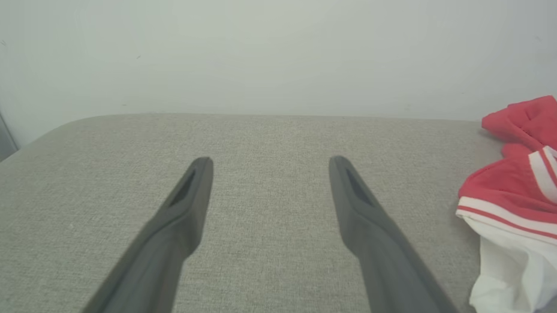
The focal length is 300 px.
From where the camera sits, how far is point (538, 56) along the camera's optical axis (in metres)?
0.563

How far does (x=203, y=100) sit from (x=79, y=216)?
435 mm

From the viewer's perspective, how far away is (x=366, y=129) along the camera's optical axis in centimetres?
41.4

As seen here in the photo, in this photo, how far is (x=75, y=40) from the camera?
0.605 metres

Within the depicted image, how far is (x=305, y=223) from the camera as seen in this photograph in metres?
0.258

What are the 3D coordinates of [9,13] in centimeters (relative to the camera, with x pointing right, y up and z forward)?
(-56.7, 30.1, 57.9)

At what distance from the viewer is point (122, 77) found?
2.123 feet

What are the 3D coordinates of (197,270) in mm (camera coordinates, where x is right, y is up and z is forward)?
(-62, -86, 223)

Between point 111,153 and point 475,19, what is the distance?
662mm

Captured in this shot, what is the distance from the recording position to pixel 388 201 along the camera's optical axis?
0.279 m

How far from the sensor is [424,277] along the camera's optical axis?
0.208ft

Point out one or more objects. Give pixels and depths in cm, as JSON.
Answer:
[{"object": "garment", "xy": [553, 202], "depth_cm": 22.4}]

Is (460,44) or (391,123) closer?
(391,123)

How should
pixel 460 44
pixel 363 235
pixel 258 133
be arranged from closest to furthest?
pixel 363 235 < pixel 258 133 < pixel 460 44

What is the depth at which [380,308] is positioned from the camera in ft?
0.220

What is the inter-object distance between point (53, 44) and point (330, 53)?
1.952ft

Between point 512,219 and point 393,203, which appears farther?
point 393,203

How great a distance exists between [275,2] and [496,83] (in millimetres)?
491
